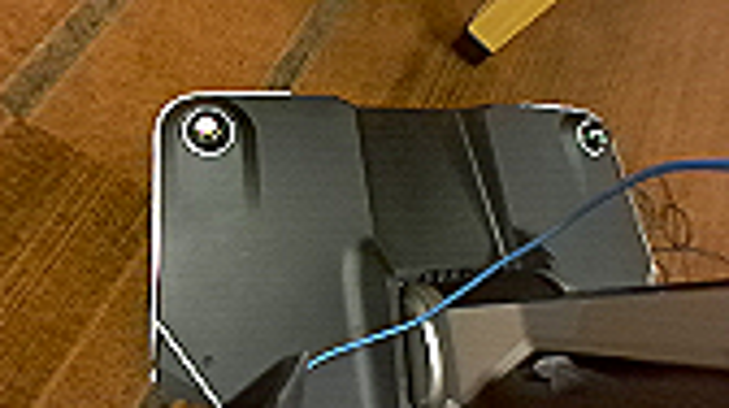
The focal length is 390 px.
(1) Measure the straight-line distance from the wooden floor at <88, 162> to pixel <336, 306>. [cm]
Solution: 51.5 centimeters
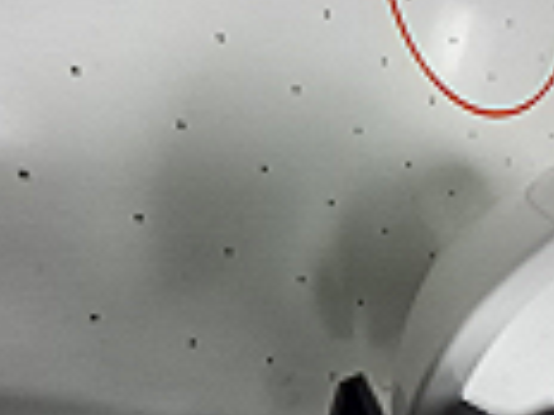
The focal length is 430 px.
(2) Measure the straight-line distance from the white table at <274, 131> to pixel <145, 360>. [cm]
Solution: 7.3 centimeters
